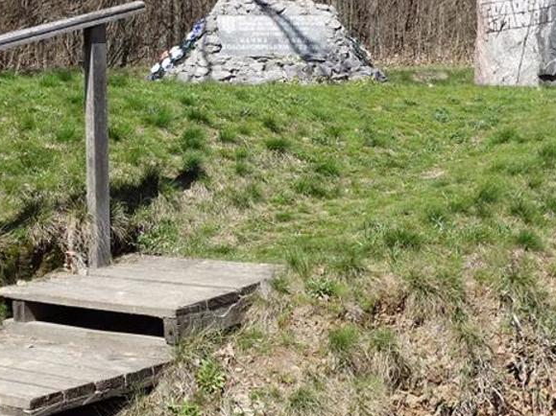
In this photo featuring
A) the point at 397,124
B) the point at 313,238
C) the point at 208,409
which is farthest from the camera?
the point at 397,124

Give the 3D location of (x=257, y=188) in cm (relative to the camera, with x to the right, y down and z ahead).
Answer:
(-14, -14, 743)

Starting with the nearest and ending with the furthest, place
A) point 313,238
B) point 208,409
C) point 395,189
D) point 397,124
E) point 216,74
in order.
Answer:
point 208,409 → point 313,238 → point 395,189 → point 397,124 → point 216,74

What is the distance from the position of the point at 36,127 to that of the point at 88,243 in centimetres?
136

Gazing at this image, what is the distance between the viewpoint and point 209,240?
22.0ft

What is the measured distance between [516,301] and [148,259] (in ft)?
6.86

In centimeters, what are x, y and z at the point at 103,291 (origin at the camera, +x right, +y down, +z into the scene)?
(-90, 43, 557)

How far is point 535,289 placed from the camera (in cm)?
602

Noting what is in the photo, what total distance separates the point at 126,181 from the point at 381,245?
1796 mm

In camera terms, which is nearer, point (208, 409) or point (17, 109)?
point (208, 409)

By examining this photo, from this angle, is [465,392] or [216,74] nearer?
[465,392]

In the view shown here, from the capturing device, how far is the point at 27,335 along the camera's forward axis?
5.52 meters

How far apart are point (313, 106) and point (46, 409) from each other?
5578mm

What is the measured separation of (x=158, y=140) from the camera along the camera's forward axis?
7.64m

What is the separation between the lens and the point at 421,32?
67.0 ft

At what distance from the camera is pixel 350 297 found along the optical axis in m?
5.65

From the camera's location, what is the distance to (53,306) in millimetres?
5656

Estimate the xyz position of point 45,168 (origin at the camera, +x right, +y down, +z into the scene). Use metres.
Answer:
(-1.43, -0.24, 6.63)

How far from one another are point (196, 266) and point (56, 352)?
3.86 feet

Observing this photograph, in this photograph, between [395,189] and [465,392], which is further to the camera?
[395,189]

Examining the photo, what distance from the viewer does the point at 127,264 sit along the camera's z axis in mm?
6249

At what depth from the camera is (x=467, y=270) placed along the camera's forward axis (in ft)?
19.8

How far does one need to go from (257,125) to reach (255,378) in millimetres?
3616
